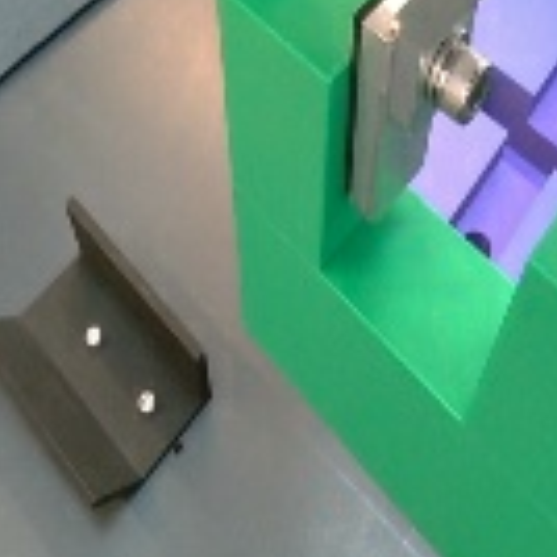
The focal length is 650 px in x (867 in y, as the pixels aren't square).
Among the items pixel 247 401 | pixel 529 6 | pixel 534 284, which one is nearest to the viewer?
pixel 534 284

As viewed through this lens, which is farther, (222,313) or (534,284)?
(222,313)

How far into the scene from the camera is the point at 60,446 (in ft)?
1.166

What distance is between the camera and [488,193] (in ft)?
1.403

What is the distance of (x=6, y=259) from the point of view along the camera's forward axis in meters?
0.446

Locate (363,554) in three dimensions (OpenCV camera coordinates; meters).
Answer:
(0.048, 0.117, 0.368)

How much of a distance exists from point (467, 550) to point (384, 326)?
0.052 meters

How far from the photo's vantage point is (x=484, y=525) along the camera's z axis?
148 millimetres

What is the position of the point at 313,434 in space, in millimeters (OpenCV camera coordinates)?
(22, 71, 396)

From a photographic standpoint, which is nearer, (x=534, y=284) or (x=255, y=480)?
(x=534, y=284)

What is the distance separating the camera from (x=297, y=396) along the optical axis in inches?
15.96

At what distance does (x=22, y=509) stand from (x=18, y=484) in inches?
0.47

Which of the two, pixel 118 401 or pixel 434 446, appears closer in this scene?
pixel 434 446

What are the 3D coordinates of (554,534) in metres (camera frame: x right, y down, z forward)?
(0.055, 0.038, 0.128)

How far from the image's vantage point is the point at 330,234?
0.142 metres

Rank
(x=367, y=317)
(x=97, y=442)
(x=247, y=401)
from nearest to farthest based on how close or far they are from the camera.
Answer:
(x=367, y=317), (x=97, y=442), (x=247, y=401)

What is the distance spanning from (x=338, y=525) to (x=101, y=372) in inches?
6.32

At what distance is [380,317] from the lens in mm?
144

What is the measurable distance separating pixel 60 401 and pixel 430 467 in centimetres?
28.3

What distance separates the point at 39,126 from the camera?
0.494 metres

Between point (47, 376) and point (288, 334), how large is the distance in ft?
0.858

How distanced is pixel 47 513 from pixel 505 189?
0.323 metres

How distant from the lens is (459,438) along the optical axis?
0.449ft
